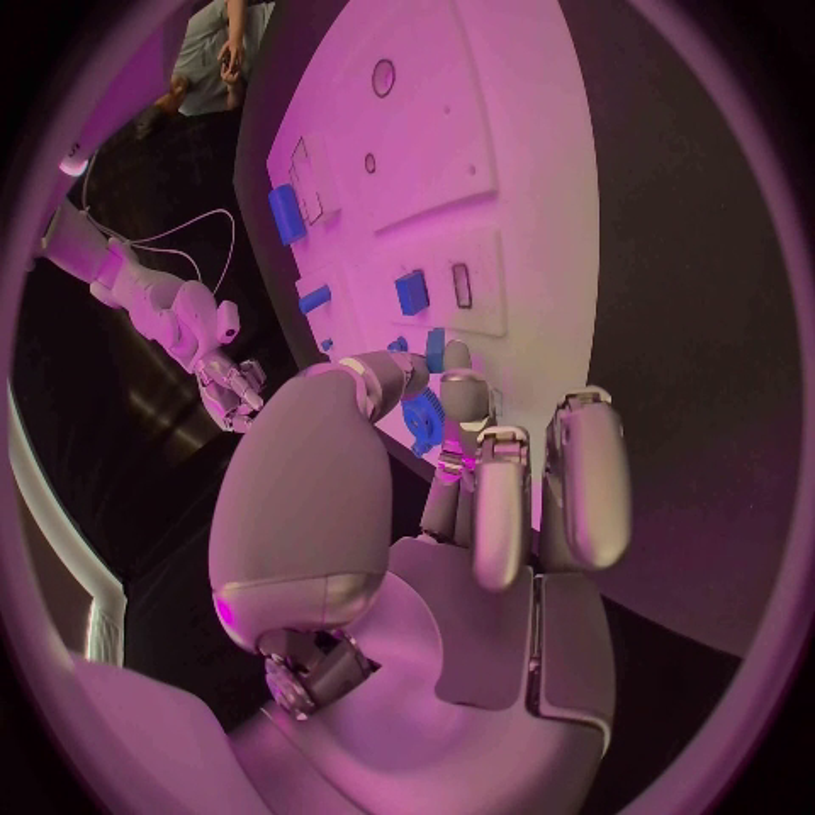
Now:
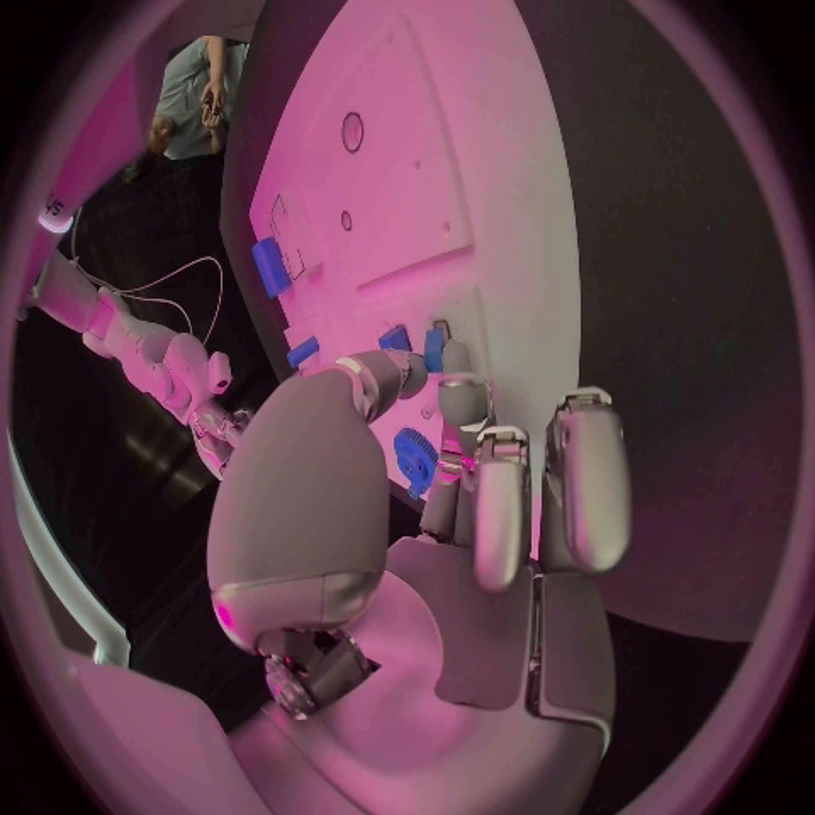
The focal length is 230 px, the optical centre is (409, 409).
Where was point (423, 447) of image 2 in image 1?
[431, 401]
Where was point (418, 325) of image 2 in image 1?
[436, 269]
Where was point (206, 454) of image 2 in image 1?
[210, 403]
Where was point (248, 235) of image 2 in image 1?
[264, 183]
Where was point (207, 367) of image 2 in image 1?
[216, 315]
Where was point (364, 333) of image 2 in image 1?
[379, 279]
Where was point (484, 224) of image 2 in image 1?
[510, 172]
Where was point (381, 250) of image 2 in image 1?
[403, 193]
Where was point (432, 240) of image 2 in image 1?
[456, 183]
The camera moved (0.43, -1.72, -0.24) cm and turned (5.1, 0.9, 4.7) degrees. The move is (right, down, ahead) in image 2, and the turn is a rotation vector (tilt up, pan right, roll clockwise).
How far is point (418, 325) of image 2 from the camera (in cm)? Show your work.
Match in image 1: (436, 269)
Lens distortion: too large to triangulate
Depth by eye ~ 14.7 cm
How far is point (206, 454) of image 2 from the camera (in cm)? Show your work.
Match in image 1: (210, 403)
Lens distortion: too large to triangulate
Depth by eye ~ 29.9 cm
